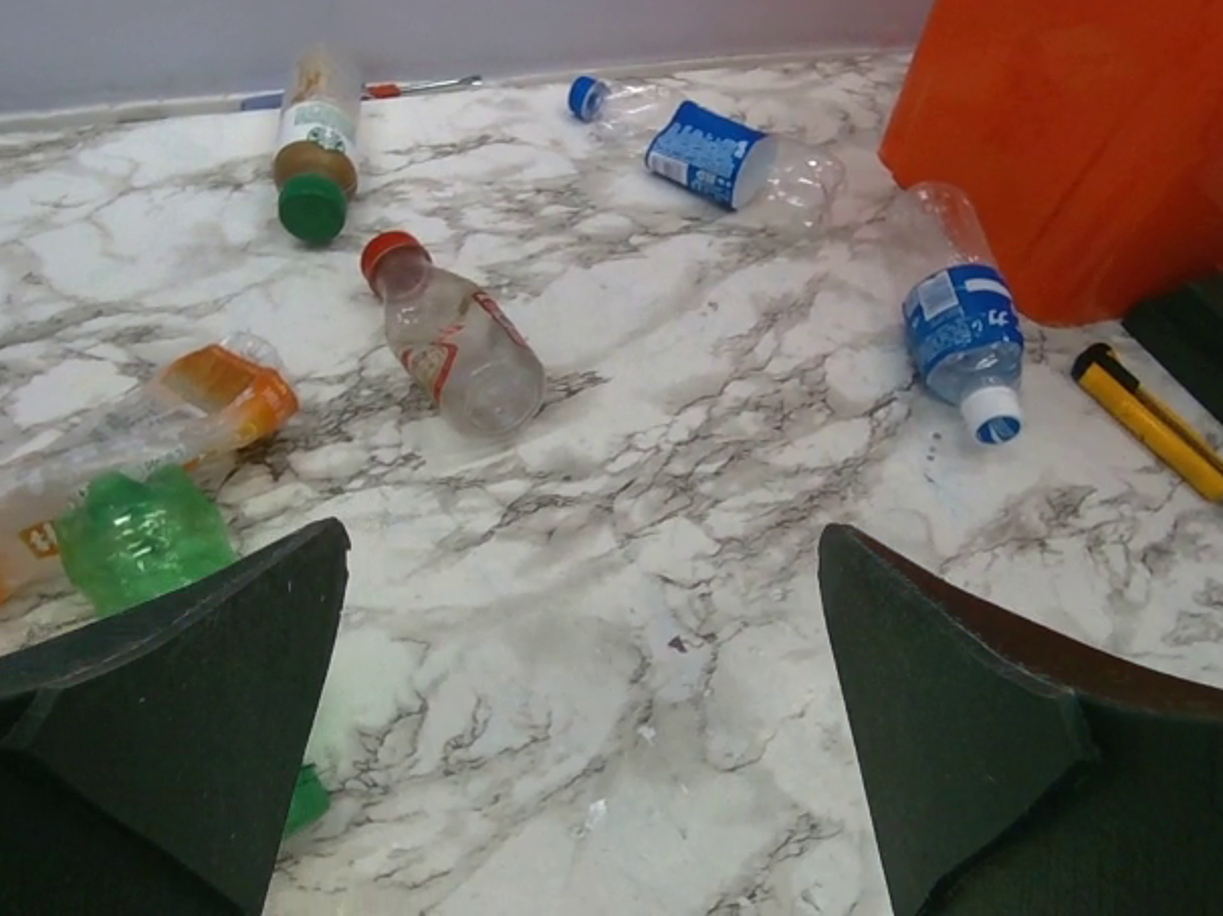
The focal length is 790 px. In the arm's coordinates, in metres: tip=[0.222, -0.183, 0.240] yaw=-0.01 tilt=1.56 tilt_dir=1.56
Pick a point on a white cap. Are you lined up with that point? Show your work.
White cap: pixel (989, 410)
Where the gripper would land if lowered vertically: (515, 834)
Error right in the image ≈ 0.252 m
Error up in the image ≈ 0.222 m
Image right, in the arm's axes = (cos(yaw), sin(yaw)) = (cos(-0.01), sin(-0.01)) = (1.000, -0.010)
Image up, in the arm's axes = (-sin(yaw), cos(yaw)) = (0.010, 1.000)
Move = error right × image right + error up × image up = 0.252 × (1.000, -0.010) + 0.222 × (0.010, 1.000) = (0.254, 0.219) m
Goal = tip + move = (0.222, -0.183) + (0.254, 0.219) = (0.476, 0.036) m
Length of the move = √(0.254² + 0.219²) = 0.335 m
Lined up (within 0.02 m)? 0.335 ≥ 0.02, so no
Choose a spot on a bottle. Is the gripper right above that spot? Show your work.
Bottle: pixel (453, 335)
Where the gripper would land if lowered vertically: (515, 834)
Error right in the image ≈ -0.052 m
Error up in the image ≈ 0.214 m
Image right, in the arm's axes = (cos(yaw), sin(yaw)) = (cos(-0.01), sin(-0.01)) = (1.000, -0.010)
Image up, in the arm's axes = (-sin(yaw), cos(yaw)) = (0.010, 1.000)
Move = error right × image right + error up × image up = -0.052 × (1.000, -0.010) + 0.214 × (0.010, 1.000) = (-0.050, 0.215) m
Goal = tip + move = (0.222, -0.183) + (-0.050, 0.215) = (0.172, 0.032) m
Length of the move = √((-0.050)² + 0.215²) = 0.221 m
Lined up (within 0.02 m)? 0.221 ≥ 0.02, so no
